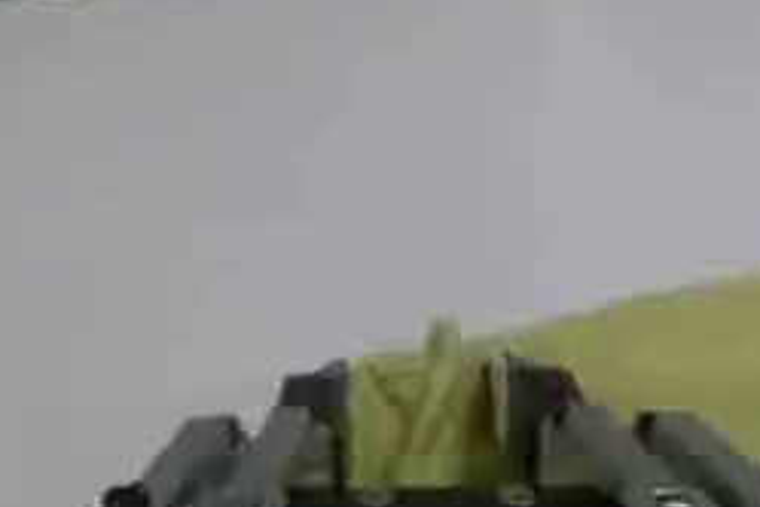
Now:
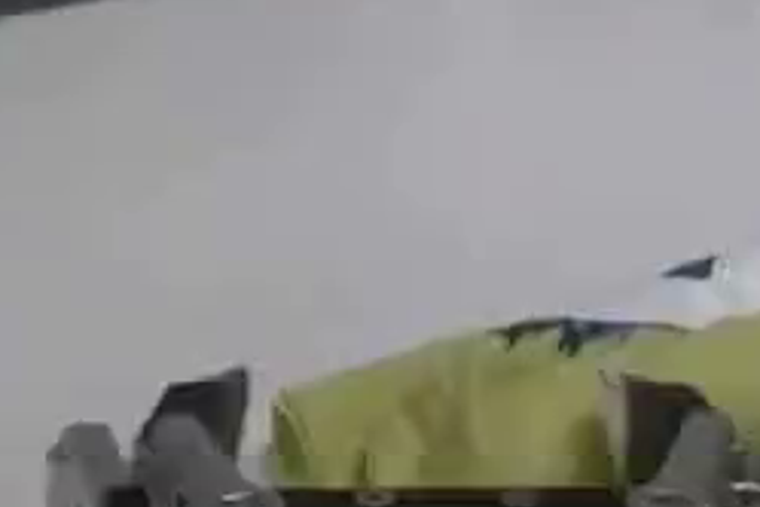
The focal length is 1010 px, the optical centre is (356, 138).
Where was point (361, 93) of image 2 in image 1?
[478, 160]
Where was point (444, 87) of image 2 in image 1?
[604, 163]
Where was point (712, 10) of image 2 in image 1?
out of view
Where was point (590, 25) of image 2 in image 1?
out of view
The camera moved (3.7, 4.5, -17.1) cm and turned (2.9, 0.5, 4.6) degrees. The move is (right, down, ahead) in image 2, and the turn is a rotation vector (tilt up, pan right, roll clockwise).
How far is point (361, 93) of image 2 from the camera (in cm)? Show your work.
In image 1: (478, 160)
Lens distortion: small
Corrected for the turn = (478, 160) rotated by (-2.9, -0.5, -4.6) degrees = (473, 202)
Disparity in x = 473 - 361 = 112 px
Pixels from centre = 473 - 356 = 117 px
Depth = (focal length · move right - pixels from centre · move ahead) / disparity = (1010 · 3.7 - 117 · (-17.1)) / 112 = (3737 - (-2000.7)) / 112 = 5737.7 / 112 = 51.2 cm
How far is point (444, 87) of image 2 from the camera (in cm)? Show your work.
In image 1: (604, 163)
Lens distortion: small
Corrected for the turn = (604, 163) rotated by (-2.9, -0.5, -4.6) degrees = (598, 194)
Disparity in x = 598 - 444 = 154 px
Pixels from centre = 598 - 356 = 242 px
Depth = (focal length · move right - pixels from centre · move ahead) / disparity = (1010 · 3.7 - 242 · (-17.1)) / 154 = (3737 - (-4138.2)) / 154 = 7875.2 / 154 = 51.1 cm
